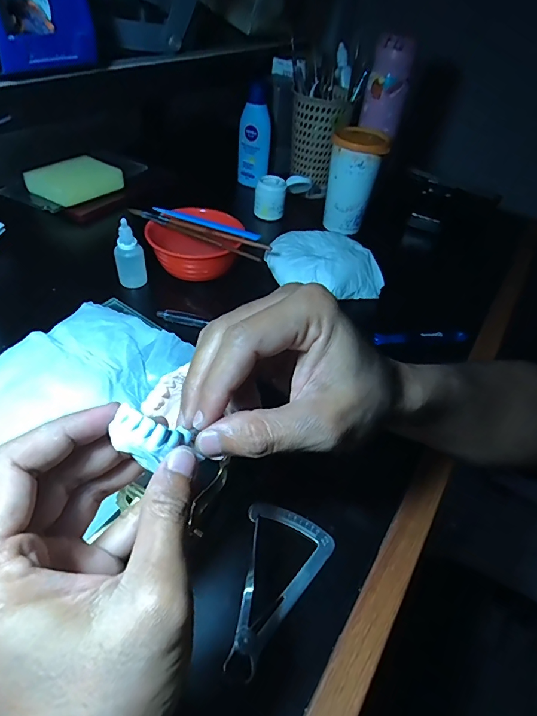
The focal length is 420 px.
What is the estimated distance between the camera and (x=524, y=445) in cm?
31.8

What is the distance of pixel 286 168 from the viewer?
2.266 ft

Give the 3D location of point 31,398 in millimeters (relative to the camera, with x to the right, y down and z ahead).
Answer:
(-186, 32, 326)

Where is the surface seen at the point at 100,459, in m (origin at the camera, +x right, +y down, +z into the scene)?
(-0.076, 0.046, 0.187)

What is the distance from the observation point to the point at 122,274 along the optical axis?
46.7 centimetres

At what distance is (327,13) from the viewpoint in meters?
0.992

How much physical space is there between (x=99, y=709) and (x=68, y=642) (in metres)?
0.022

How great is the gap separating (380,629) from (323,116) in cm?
61.0

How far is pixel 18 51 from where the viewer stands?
1.164 ft

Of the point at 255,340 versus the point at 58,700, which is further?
the point at 255,340

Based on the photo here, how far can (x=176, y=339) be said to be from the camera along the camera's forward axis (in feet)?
1.253

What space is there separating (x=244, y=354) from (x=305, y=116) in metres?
0.543

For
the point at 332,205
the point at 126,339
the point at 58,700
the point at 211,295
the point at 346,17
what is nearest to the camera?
the point at 58,700

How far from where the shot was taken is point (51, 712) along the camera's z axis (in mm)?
130

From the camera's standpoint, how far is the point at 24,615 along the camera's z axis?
13.5 centimetres

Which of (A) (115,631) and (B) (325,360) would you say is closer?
(A) (115,631)

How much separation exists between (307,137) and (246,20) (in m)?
0.209

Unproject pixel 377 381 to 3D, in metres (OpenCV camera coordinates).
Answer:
(0.056, 0.012, 0.215)

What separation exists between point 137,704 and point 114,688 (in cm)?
1.0

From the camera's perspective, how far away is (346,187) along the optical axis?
1.837 feet

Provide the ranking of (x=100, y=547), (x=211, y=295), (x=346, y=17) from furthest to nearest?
(x=346, y=17) > (x=211, y=295) > (x=100, y=547)

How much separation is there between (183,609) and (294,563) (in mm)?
147

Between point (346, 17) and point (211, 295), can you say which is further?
point (346, 17)
